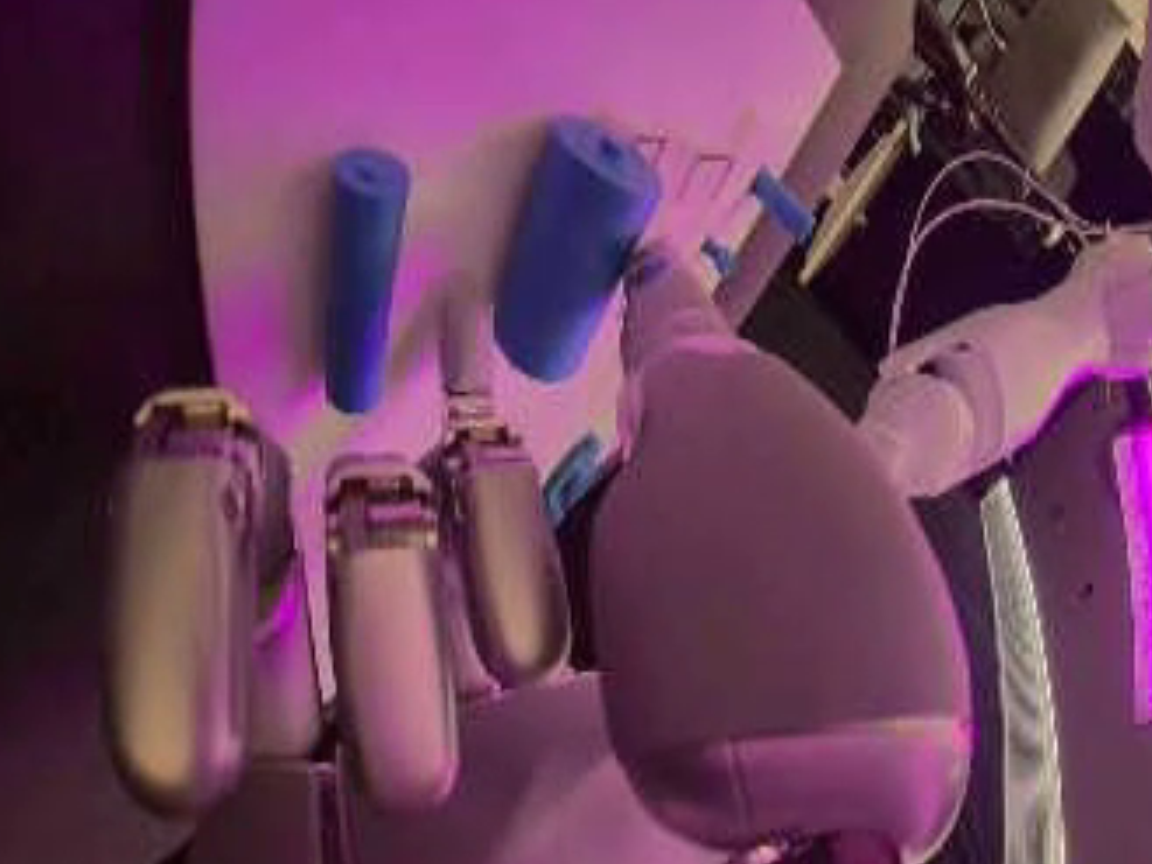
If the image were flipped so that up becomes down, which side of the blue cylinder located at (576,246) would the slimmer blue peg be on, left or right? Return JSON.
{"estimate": "left"}

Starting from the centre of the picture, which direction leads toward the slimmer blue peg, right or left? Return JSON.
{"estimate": "left"}

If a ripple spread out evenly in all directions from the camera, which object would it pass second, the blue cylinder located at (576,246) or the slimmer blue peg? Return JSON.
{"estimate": "the blue cylinder"}

